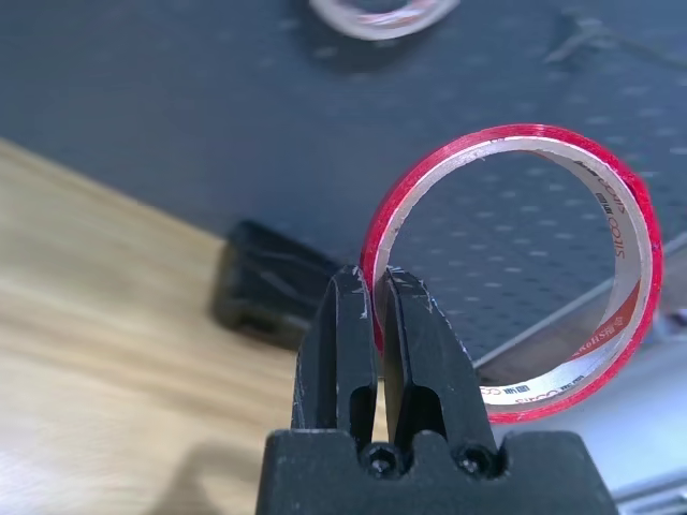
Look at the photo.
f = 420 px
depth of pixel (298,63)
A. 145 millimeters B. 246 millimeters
B. 246 millimeters
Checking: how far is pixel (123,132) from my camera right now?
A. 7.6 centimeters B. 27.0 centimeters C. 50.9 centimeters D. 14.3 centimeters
B. 27.0 centimeters
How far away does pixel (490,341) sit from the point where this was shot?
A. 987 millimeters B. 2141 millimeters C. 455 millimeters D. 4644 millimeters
C. 455 millimeters
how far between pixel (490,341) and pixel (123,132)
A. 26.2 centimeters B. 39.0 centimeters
B. 39.0 centimeters
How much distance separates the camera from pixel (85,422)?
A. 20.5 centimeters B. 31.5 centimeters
A. 20.5 centimeters
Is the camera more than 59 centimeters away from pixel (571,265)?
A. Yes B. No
B. No
